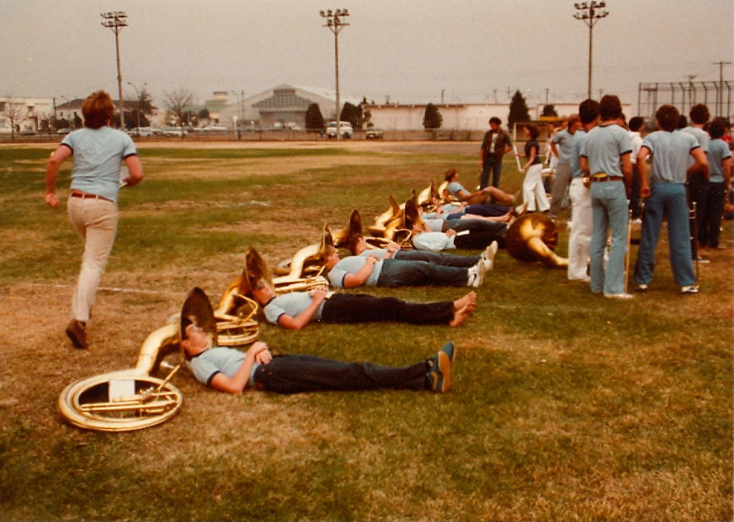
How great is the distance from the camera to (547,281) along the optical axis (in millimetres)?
8695

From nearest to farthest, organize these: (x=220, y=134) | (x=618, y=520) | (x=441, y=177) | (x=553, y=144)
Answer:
(x=618, y=520) → (x=553, y=144) → (x=441, y=177) → (x=220, y=134)

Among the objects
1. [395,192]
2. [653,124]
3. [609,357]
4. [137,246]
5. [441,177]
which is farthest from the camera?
[653,124]

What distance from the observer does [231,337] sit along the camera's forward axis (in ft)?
20.3

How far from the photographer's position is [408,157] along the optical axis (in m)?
36.1

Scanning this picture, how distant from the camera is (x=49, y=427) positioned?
15.4 ft

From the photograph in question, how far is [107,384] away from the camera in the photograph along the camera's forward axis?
4.88m

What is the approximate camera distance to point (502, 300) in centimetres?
776

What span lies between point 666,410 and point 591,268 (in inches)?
131

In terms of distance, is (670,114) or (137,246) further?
(137,246)

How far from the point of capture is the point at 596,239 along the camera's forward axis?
798 centimetres

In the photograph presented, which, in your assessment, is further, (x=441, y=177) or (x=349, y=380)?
(x=441, y=177)

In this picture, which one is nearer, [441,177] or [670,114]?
[670,114]

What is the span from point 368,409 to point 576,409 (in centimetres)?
145

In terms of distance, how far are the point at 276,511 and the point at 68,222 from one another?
11232mm

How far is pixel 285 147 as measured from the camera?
49656mm

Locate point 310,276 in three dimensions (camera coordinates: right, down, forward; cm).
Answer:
(-64, 18, 800)

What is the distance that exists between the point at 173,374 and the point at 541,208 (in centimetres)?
1048

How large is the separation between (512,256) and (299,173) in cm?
1688

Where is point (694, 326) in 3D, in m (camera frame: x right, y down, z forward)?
(3.17, 0.63, 6.83)

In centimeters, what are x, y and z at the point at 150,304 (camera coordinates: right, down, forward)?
(-236, 48, 768)

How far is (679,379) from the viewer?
5441mm

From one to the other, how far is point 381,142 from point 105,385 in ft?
182
